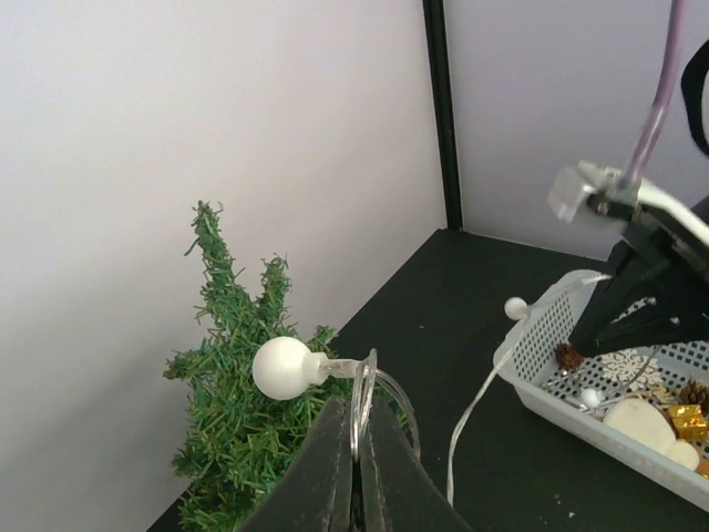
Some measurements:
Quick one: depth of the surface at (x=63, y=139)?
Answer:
approximately 430 mm
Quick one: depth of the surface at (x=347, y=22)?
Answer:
approximately 686 mm
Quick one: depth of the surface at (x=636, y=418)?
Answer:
approximately 562 mm
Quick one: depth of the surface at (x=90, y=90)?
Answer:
approximately 436 mm
